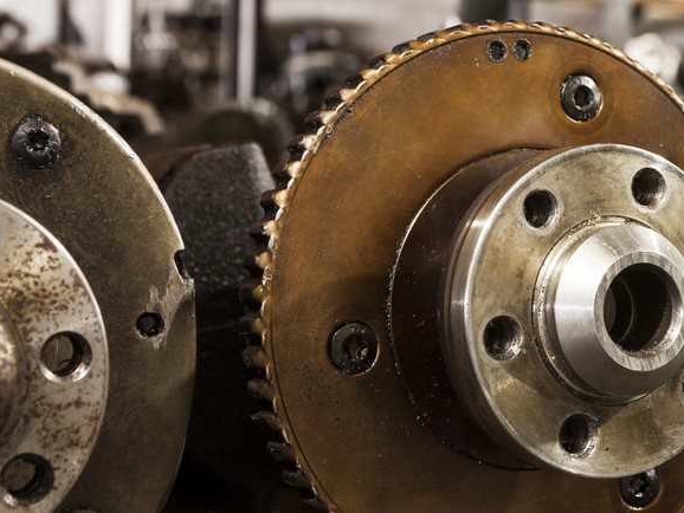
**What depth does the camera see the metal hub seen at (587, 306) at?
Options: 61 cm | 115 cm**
61 cm

